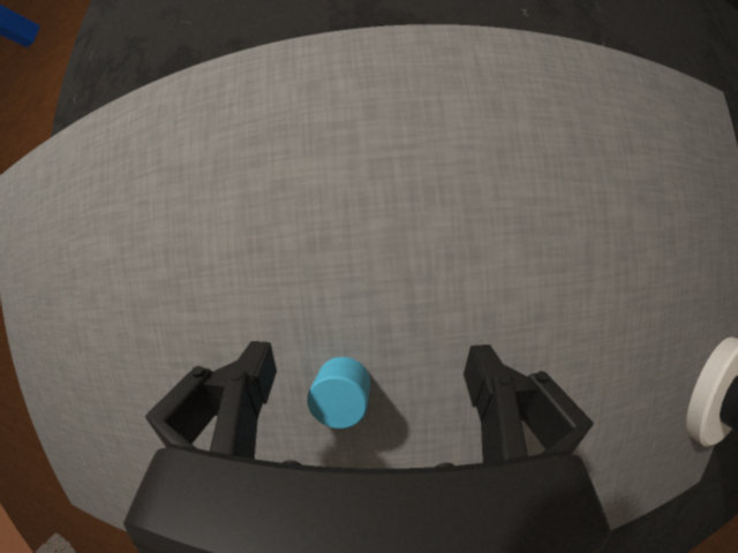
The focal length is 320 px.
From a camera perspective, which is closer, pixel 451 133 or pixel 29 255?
pixel 451 133

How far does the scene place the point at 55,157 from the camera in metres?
0.150

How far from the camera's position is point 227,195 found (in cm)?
14.7

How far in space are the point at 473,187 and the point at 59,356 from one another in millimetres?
310

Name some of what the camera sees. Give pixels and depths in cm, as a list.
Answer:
- cylinder [339, 393]: 12.7 cm

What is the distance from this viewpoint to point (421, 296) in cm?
14.7

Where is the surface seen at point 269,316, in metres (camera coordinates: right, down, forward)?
(-0.048, 0.019, 0.151)

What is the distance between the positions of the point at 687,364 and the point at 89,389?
431 mm

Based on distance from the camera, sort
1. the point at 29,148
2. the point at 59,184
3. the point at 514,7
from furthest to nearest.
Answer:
the point at 29,148, the point at 59,184, the point at 514,7

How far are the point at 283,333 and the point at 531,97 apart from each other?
17.4cm

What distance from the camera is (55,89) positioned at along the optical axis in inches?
29.37

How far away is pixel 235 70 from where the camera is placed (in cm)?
14.0

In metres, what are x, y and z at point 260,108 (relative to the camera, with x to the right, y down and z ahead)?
(-0.055, -0.085, 0.142)

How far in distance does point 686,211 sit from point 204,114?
0.296 metres

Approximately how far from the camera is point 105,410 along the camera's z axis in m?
0.166

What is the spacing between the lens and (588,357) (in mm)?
145

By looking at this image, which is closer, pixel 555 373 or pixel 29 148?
pixel 555 373

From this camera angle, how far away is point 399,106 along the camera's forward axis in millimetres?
139
